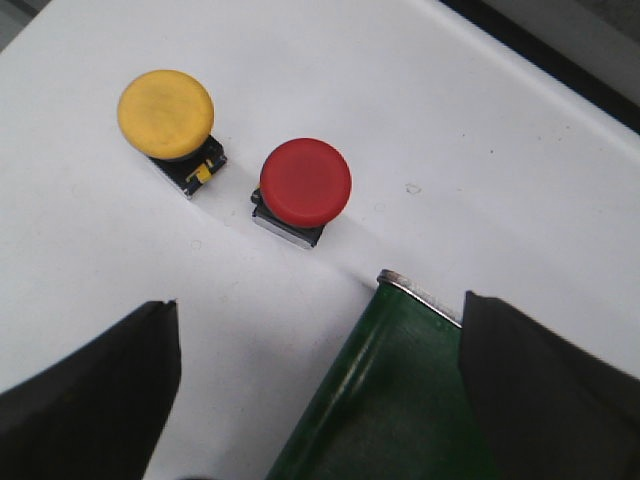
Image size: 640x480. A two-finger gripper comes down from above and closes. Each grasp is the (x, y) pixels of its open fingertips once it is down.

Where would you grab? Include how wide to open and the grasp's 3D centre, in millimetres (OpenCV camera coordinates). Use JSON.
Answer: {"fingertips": [[110, 159], [237, 116]], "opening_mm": 61, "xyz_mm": [-68, -38, 231]}

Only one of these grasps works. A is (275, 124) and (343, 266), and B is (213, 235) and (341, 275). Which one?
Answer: A

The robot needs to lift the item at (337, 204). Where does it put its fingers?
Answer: [[239, 174], [360, 221]]

